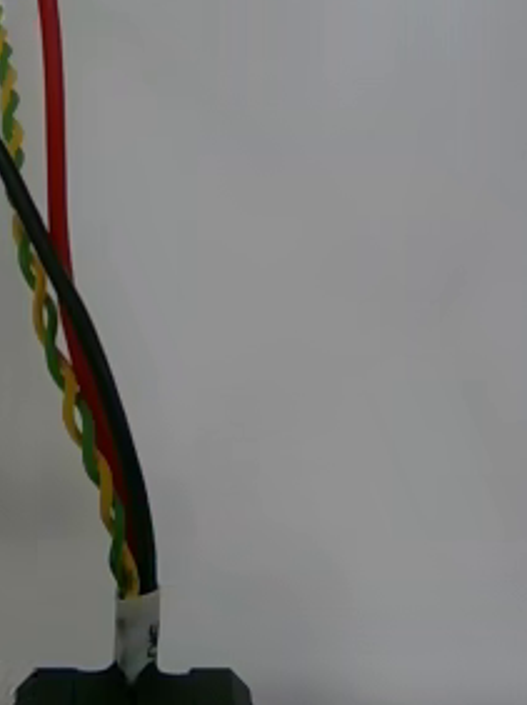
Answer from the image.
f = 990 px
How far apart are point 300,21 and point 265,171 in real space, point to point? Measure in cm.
Just about 2.4 cm.
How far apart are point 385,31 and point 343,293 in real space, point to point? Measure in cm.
Just about 4.3 cm.
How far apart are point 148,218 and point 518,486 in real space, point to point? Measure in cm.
Just about 8.0 cm.
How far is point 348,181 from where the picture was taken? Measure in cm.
I'd estimate 15.7 cm.
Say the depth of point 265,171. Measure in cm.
15.6 cm.
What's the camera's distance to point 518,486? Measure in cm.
Its depth is about 18.2 cm.
